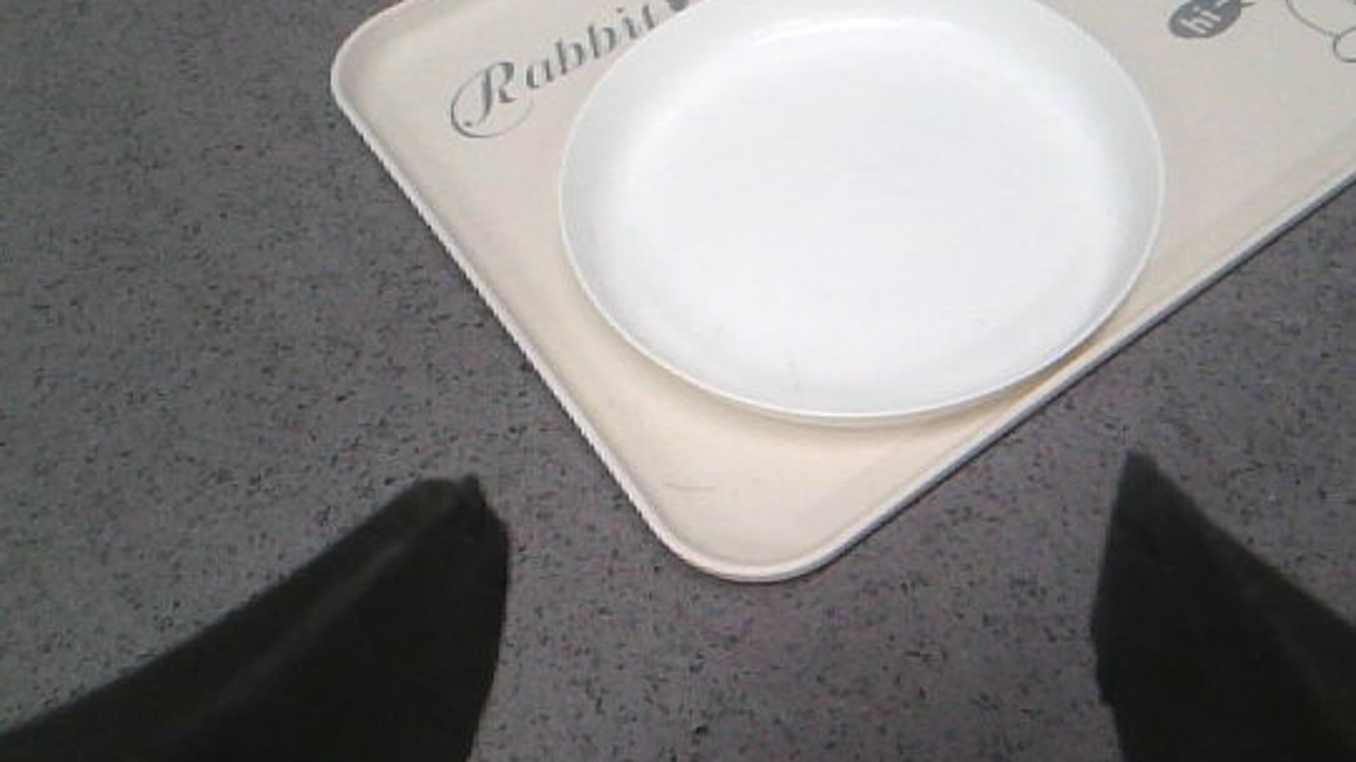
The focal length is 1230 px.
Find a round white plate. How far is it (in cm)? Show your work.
Position in the image: (863, 189)
Edges: (560, 193), (1159, 193)
Size in the image = 1159 - 560 = 599 px
Physical size ~ 18.2 cm
Distance from the camera = focal length * physical size / size in the image = 1230 * 18.2 / 599 = 37.4 cm
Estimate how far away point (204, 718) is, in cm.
7.3
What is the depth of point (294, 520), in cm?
34.0
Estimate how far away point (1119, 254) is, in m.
0.361
